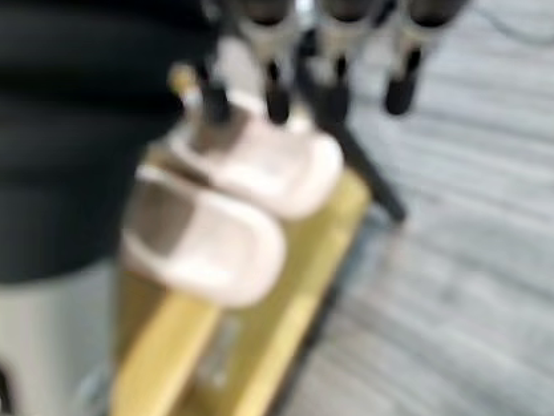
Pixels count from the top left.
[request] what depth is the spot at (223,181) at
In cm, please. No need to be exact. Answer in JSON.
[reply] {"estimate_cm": 42}
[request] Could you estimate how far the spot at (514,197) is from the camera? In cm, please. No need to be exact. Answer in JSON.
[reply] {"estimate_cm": 60}
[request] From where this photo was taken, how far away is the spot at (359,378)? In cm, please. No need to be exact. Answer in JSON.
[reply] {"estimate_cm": 61}
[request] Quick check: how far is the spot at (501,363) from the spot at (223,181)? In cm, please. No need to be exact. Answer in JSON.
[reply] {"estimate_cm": 43}
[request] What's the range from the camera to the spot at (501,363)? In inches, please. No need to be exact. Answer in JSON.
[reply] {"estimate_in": 21}
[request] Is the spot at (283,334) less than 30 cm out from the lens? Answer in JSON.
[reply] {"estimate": false}
